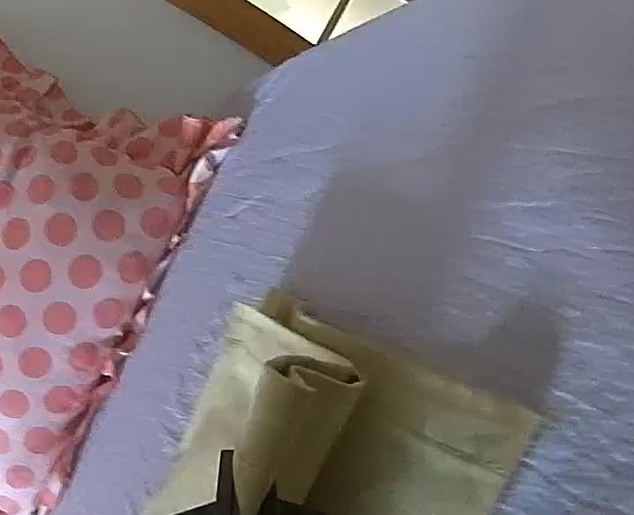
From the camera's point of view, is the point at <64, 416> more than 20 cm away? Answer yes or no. Yes
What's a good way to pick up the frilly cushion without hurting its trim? Lift it from underneath, not by the ruffles.
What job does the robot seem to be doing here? It seems to be folding or handling a piece of cloth.
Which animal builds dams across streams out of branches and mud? The beaver
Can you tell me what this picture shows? A partly folded yellowish-green cloth lies on a pale lilac sheet, with a frilly pink polka-dot cushion to the left and dark gripper tips at the bottom edge.
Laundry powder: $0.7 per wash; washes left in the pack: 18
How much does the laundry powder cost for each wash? The laundry powder costs $0.7 per wash.
